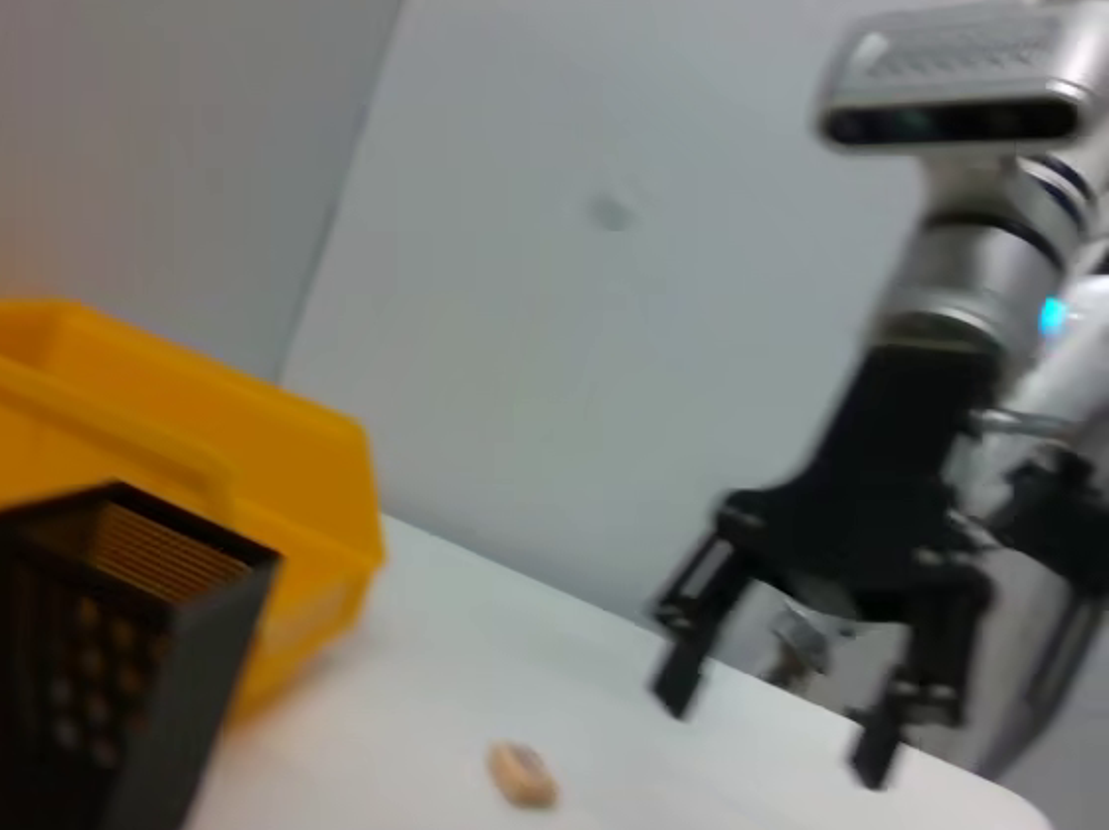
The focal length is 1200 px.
Q: Give the true size of the tan eraser along its longest axis. Report lengths in centimetres. No need to be exact. Don't use digits.
A: Three centimetres
Q: Where along the depth axis is the pen holder, counting from the camera, in centimetres? No need to be exact. Don't use digits.
A: Thirty-five centimetres
Q: What depth does the camera see the tan eraser at, in centimetres? No need to be exact. Don't use digits.
A: Fifty-four centimetres
Q: How about the tan eraser, does it exceed 4 centimetres across?
A: Nope
Q: So how far is the tan eraser near column 518, row 769 from the pen holder near column 109, row 607, in centimetres? No need to be exact. Don't use digits.
A: Twenty-five centimetres
